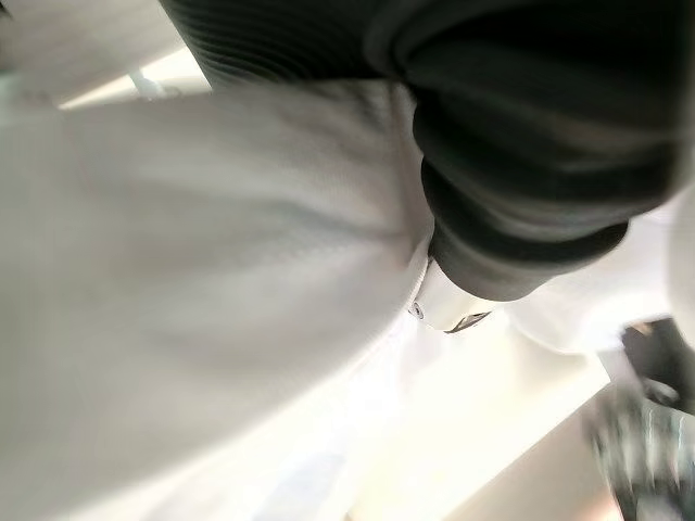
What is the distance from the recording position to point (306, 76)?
7.9 cm

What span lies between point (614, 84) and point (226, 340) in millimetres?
91

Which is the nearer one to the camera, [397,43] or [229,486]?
[397,43]

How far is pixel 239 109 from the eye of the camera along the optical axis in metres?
0.084

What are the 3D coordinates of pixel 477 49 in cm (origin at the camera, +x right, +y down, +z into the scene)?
(1.5, -2.9, 4.2)

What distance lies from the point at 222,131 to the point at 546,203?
0.075 m

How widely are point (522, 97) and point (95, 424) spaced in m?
0.107

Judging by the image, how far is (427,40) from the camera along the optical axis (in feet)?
0.152

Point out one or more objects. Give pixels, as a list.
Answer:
- white cloth [196, 282]

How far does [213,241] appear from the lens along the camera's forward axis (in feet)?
0.286

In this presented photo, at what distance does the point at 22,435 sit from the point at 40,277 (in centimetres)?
3.6

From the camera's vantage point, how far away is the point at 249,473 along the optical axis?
11.2cm

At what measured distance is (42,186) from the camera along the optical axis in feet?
0.267

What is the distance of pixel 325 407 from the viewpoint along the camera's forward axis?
0.114 m

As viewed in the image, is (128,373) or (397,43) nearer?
(397,43)

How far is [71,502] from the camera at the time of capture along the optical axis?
0.245 ft

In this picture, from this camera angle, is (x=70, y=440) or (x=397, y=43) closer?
(x=397, y=43)

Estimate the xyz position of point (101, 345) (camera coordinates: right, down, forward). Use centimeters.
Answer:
(-6.2, 1.6, 8.3)
